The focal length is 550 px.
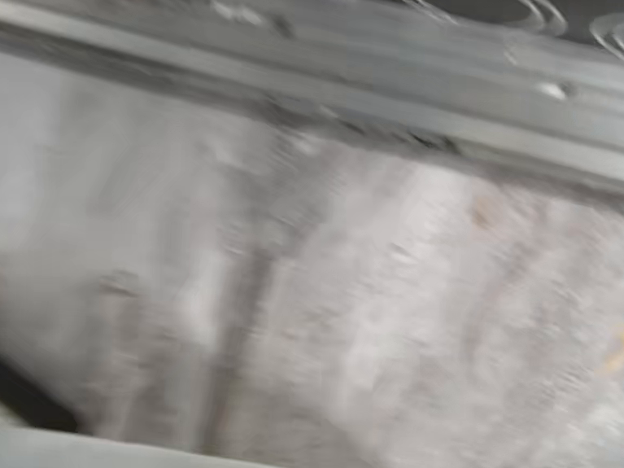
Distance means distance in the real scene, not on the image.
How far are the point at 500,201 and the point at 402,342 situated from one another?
0.058m

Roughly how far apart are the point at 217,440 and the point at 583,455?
0.440 ft

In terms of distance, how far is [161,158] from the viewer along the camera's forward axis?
228 millimetres

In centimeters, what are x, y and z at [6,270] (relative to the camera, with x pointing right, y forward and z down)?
(-12.3, 25.1, 1.5)

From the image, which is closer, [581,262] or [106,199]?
[581,262]

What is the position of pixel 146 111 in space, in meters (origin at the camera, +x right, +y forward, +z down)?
(-0.062, 0.231, -0.044)

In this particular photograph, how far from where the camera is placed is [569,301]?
172 mm

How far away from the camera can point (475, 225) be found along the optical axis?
0.184 meters

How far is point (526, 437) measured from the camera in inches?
6.90

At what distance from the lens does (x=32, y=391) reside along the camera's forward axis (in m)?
0.237

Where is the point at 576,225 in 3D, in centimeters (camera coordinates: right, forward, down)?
(8.9, 17.1, -0.3)

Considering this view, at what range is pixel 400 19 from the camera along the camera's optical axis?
0.220 meters

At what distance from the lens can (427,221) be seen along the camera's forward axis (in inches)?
7.48

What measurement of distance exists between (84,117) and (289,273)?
10.5 centimetres

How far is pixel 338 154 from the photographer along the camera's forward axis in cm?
20.3

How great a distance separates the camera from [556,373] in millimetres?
173

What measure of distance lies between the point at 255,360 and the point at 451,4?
5.59 inches

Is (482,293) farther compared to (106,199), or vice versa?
(106,199)

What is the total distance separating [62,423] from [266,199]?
0.114 m

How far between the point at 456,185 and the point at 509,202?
1.9 cm
